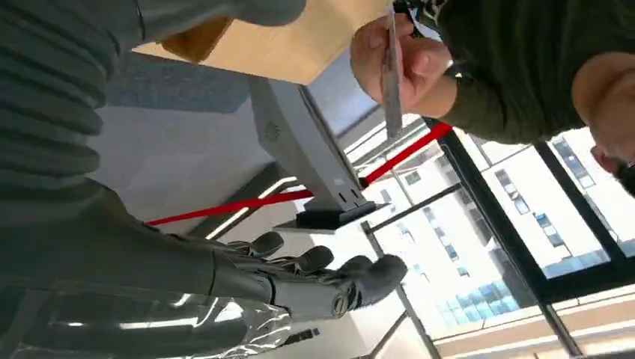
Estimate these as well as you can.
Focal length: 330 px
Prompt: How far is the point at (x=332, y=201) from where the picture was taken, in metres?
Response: 1.305 metres from the camera.

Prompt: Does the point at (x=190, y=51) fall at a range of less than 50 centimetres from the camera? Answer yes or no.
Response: Yes

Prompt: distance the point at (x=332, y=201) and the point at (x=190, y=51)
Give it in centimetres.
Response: The distance is about 104.9 centimetres.

